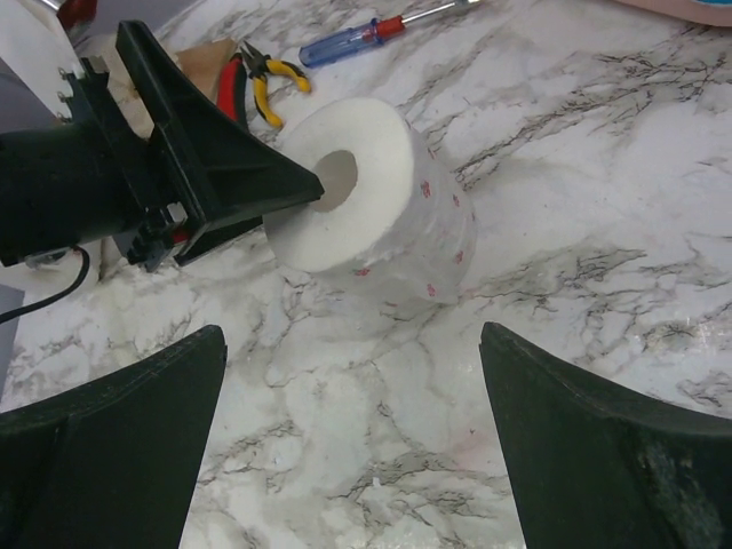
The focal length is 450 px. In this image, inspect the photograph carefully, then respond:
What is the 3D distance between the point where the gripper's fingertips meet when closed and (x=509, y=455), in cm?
6.0

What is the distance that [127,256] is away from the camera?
24.6 centimetres

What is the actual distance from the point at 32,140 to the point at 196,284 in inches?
11.75

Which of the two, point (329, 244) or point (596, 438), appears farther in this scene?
point (329, 244)

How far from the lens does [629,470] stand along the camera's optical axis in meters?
0.06

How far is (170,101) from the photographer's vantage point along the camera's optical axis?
8.15 inches

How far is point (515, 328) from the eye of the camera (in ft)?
0.99

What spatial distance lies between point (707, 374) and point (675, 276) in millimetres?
58

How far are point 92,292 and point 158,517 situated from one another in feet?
1.91

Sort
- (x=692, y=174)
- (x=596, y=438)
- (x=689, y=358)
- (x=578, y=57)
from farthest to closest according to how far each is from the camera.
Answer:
(x=578, y=57)
(x=692, y=174)
(x=689, y=358)
(x=596, y=438)

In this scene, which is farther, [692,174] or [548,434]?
[692,174]

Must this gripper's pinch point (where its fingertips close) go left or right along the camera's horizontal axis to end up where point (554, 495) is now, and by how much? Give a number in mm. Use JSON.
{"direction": "right", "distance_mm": 44}

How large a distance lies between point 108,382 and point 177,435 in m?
0.02

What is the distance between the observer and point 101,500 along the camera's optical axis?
8.0cm

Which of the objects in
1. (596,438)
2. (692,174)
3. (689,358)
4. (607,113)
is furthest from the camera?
(607,113)

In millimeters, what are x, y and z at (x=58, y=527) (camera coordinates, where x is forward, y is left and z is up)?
(71, 49, -40)

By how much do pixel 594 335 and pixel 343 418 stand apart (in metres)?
0.19

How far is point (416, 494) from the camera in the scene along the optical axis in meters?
0.30

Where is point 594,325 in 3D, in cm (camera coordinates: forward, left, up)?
(27.8, -14.0, -3.0)

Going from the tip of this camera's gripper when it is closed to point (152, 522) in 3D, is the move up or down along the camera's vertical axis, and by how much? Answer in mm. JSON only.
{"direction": "down", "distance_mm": 35}

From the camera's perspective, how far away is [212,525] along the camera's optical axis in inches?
15.18

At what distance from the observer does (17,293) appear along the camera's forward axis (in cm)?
71.3

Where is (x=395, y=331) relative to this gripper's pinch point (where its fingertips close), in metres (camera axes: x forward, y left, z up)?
(0.198, -0.026, -0.022)

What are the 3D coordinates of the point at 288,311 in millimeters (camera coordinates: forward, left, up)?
(407, 73, -31)

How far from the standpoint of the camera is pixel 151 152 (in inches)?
8.42

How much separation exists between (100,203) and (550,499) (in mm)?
214
